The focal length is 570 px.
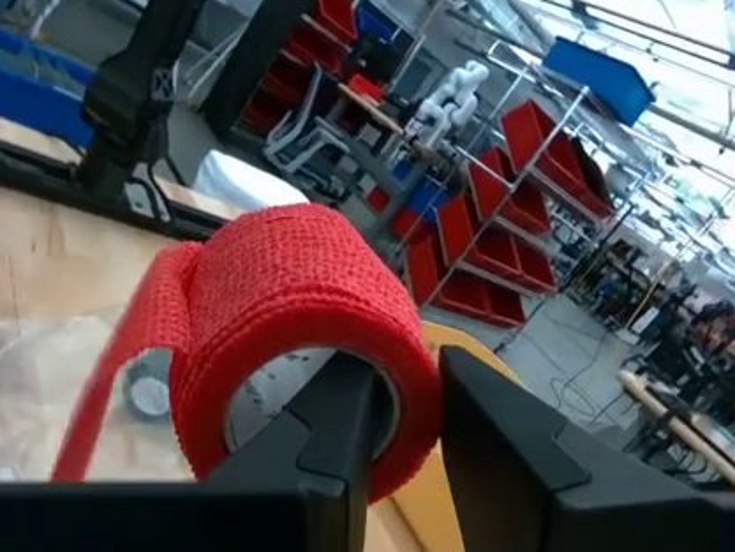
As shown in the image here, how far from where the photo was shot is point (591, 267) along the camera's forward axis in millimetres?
4709

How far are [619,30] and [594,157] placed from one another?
139.2 centimetres

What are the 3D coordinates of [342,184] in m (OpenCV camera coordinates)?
(-0.185, -0.680, 4.224)

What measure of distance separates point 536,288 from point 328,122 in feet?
6.18

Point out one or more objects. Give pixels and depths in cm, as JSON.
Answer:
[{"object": "red crepe bandage roll", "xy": [302, 323], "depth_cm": 8.7}]

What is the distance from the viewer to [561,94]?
3.29m

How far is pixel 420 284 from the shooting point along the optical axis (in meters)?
3.46

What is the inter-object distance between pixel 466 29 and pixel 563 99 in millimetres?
2172

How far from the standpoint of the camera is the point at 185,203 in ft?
2.54

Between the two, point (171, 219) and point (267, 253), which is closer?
point (267, 253)

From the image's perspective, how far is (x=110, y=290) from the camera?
54.2cm

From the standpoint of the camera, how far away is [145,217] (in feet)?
2.21

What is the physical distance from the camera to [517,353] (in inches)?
171.76

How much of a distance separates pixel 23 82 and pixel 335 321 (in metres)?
2.06

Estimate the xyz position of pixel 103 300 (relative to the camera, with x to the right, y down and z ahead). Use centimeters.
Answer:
(-24.5, 2.3, 52.1)

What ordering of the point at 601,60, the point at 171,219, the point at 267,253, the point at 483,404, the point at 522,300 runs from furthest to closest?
the point at 522,300, the point at 601,60, the point at 171,219, the point at 267,253, the point at 483,404

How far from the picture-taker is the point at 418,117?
11.668 feet

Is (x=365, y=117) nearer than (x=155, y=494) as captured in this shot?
No
